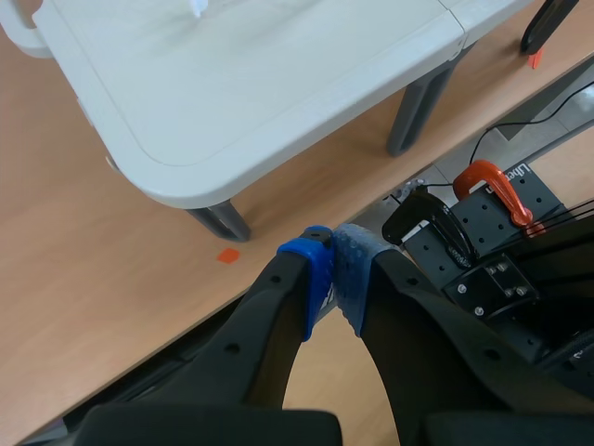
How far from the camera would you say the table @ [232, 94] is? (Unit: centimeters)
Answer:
Looks like 27 cm.
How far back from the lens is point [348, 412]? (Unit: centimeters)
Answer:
Maybe 43 cm.
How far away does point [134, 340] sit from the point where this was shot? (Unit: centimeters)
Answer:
The camera is 46 cm from point [134, 340].
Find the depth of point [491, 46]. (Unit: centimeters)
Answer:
That's 53 cm.
